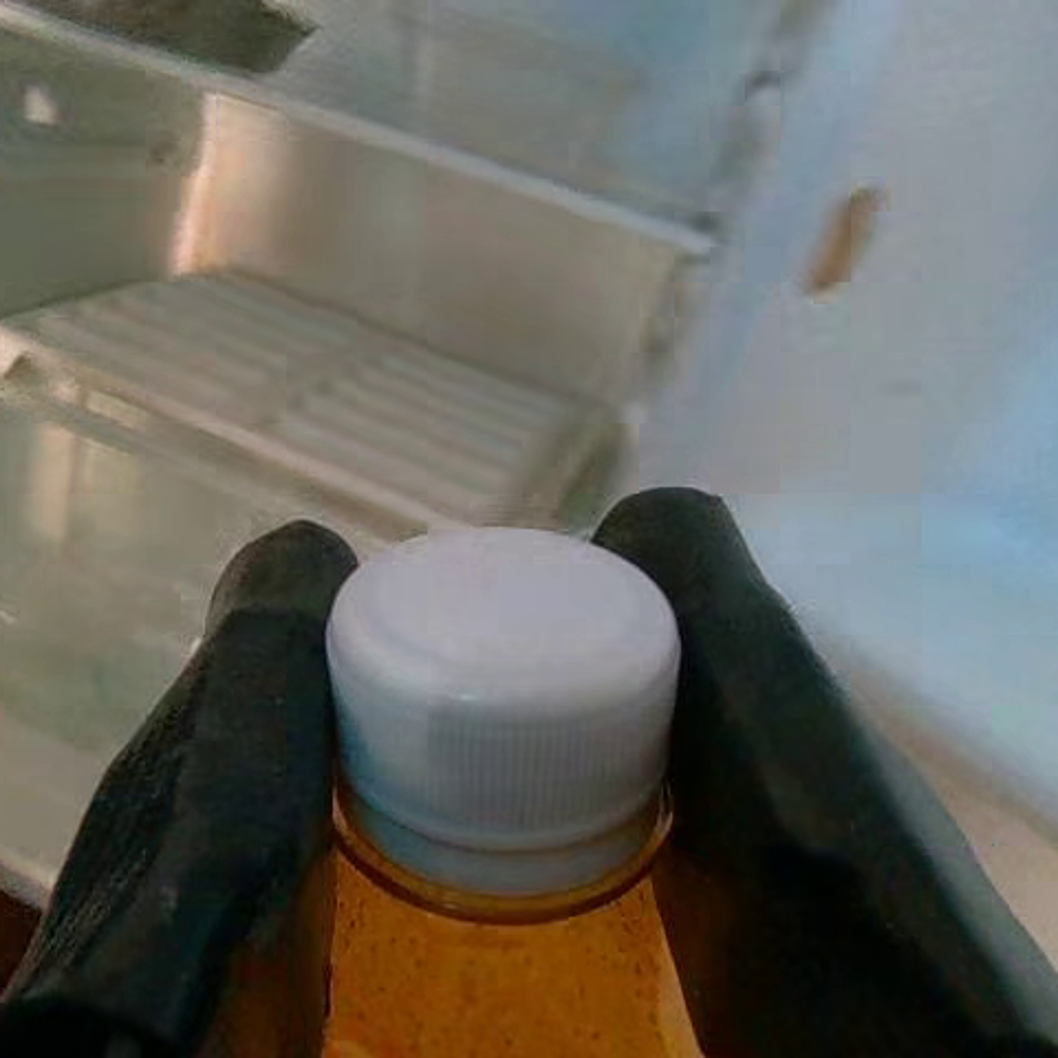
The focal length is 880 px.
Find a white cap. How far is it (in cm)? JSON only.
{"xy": [499, 673], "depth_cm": 6.3}
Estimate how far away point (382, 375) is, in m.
0.48
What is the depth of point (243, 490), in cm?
41.3
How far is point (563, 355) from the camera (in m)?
0.57
